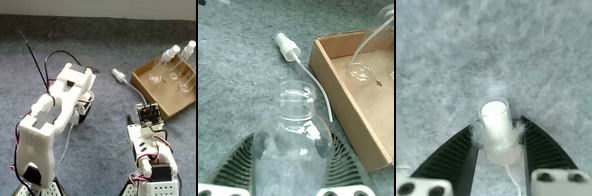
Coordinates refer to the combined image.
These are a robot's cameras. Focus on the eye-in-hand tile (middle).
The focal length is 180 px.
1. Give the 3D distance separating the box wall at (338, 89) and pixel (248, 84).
The actual distance between the box wall at (338, 89) and pixel (248, 84) is close to 105 mm.
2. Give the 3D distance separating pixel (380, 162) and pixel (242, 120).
The actual distance between pixel (380, 162) and pixel (242, 120) is close to 139 mm.
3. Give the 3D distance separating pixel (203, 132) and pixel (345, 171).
The actual distance between pixel (203, 132) and pixel (345, 171) is close to 151 mm.
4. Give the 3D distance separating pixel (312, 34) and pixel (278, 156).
The actual distance between pixel (312, 34) and pixel (278, 156) is close to 234 mm.
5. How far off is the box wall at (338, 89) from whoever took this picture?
The distance between the lens and the box wall at (338, 89) is 194 mm.
